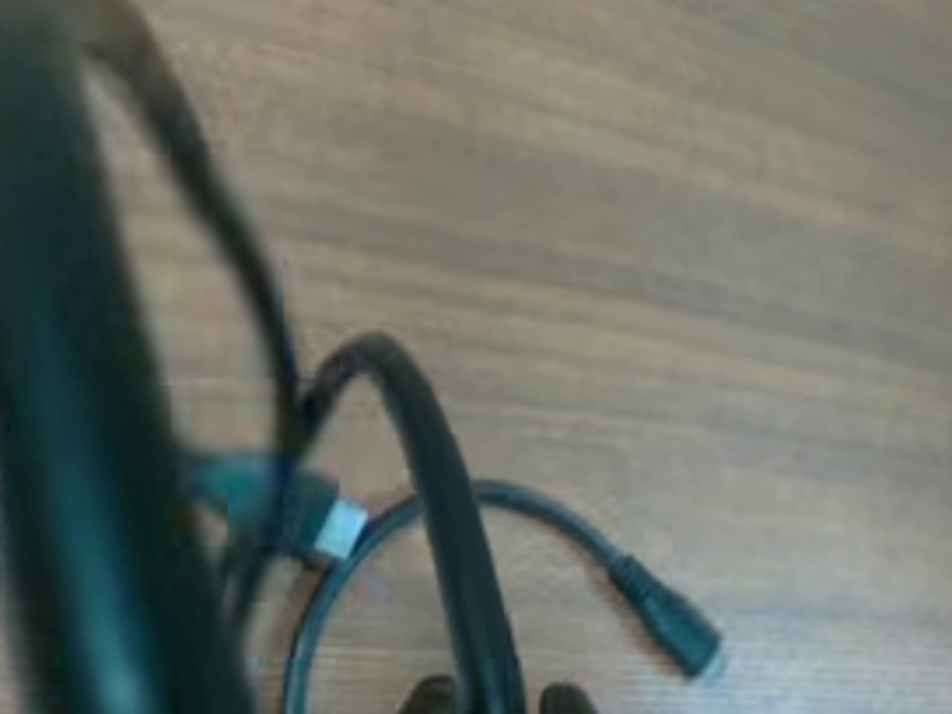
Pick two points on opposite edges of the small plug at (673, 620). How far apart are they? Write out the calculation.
Actual size ~ 4.1 cm
Opposite edges: (614, 561), (713, 660)
Size in the image = sqrt((713 - 614)**2 + (660 - 561)**2) = 140 px
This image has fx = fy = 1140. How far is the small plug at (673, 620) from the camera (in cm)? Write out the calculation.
Distance from the camera = focal length * actual size / size in the image = 1140 * 4.1 / 140 = 33.4 cm
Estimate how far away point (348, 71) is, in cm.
35.0
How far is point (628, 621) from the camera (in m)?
0.33
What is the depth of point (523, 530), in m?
0.32
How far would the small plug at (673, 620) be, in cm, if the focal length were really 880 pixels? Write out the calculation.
Distance from the camera = focal length * actual size / size in the image = 880 * 4.1 / 140 = 25.8 cm
